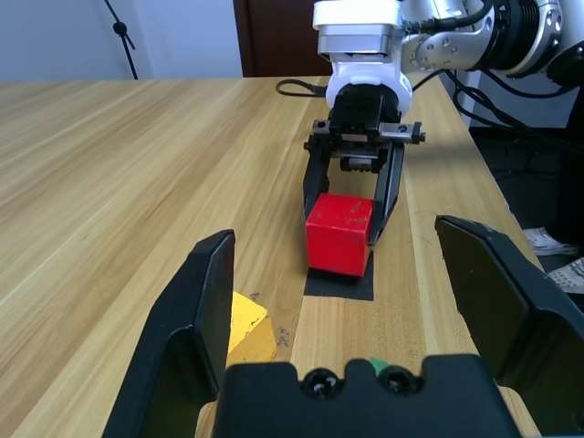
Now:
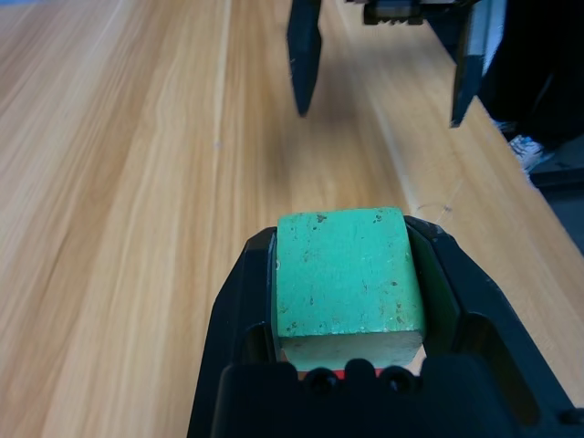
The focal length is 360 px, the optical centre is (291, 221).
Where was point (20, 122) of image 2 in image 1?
[155, 136]
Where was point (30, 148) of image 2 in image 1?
[158, 149]
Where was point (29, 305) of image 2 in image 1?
[137, 222]
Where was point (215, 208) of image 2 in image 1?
[270, 194]
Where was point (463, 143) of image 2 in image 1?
[462, 183]
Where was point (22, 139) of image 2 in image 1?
[154, 144]
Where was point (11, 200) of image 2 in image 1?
[139, 172]
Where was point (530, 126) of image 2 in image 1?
out of view
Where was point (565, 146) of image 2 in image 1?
out of view
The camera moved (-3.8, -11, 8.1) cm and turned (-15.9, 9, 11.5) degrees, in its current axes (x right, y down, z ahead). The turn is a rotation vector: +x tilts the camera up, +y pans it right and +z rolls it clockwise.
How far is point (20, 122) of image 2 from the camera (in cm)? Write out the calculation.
Match in image 1: (155, 136)
Lens distortion: small
With the camera's turn undone = (155, 136) rotated by (15.9, -9, -11.5) degrees = (37, 50)
Parallax in y = 50 - 122 = -72 px
Pixels from centre = 50 - 221 = -171 px
Depth = (focal length * move down - pixels from centre * move ahead) / parallax = (360 * (-11) - (-171) * 8.1) / (-72) = (-3960 - (-1385.1)) / (-72) = -2574.9 / (-72) = 35.8 cm
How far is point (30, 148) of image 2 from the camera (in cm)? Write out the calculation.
Match in image 1: (158, 149)
Lens distortion: small
With the camera's turn undone = (158, 149) rotated by (15.9, -9, -11.5) degrees = (47, 66)
Parallax in y = 66 - 148 = -82 px
Pixels from centre = 66 - 221 = -155 px
Depth = (focal length * move down - pixels from centre * move ahead) / parallax = (360 * (-11) - (-155) * 8.1) / (-82) = (-3960 - (-1255.5)) / (-82) = -2704.5 / (-82) = 33.0 cm
